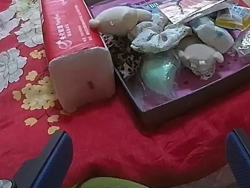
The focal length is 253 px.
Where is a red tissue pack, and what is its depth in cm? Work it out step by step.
Position in the image: (71, 34)
Edge pixels: (46, 58), (102, 40)
Size in pixels = sqrt((102 - 46)^2 + (58 - 40)^2) = 59 px
True size ≈ 6.9 cm
Distance from the camera = focal length * true size / size in pixels = 253 * 6.9 / 59 = 29.6 cm
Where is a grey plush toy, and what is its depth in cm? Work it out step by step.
Position in the image: (121, 21)
Edge pixels: (120, 6), (120, 36)
Size in pixels = 36 - 6 = 30 px
True size ≈ 3.7 cm
Distance from the camera = focal length * true size / size in pixels = 253 * 3.7 / 30 = 31.2 cm
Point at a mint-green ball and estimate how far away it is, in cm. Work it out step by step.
Position in the image: (160, 68)
Edge pixels: (152, 90), (165, 51)
Size in pixels = sqrt((165 - 152)^2 + (90 - 51)^2) = 41 px
True size ≈ 4.9 cm
Distance from the camera = focal length * true size / size in pixels = 253 * 4.9 / 41 = 30.2 cm
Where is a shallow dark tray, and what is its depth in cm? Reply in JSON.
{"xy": [215, 90], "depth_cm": 29.4}
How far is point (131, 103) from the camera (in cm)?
29.3
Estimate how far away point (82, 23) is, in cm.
31.6
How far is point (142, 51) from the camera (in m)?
0.301
